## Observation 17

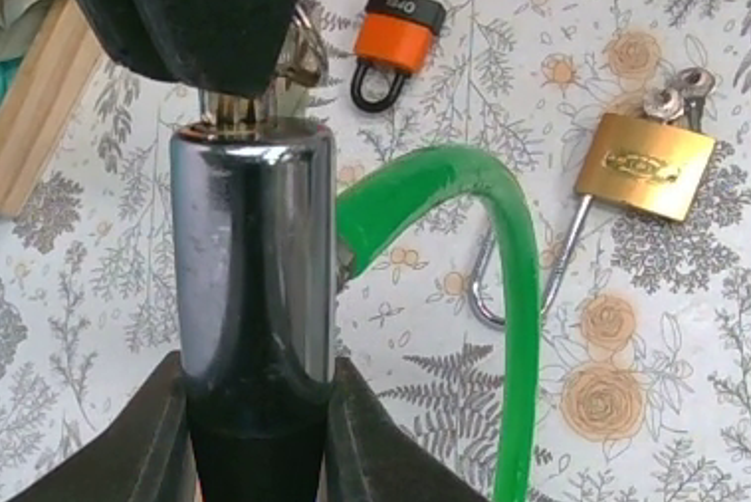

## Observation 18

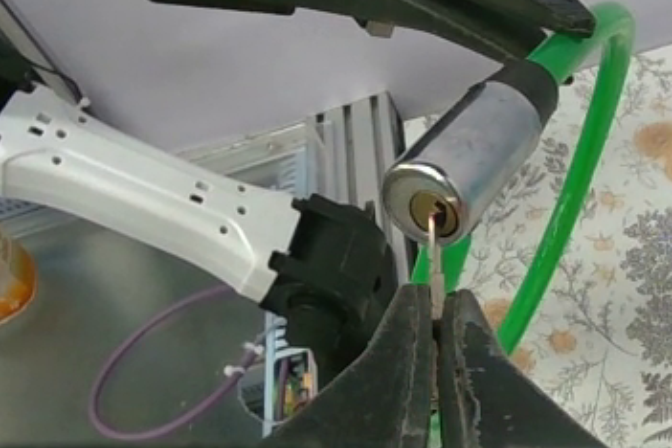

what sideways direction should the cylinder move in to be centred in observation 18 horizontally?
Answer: left
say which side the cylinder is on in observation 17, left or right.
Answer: left
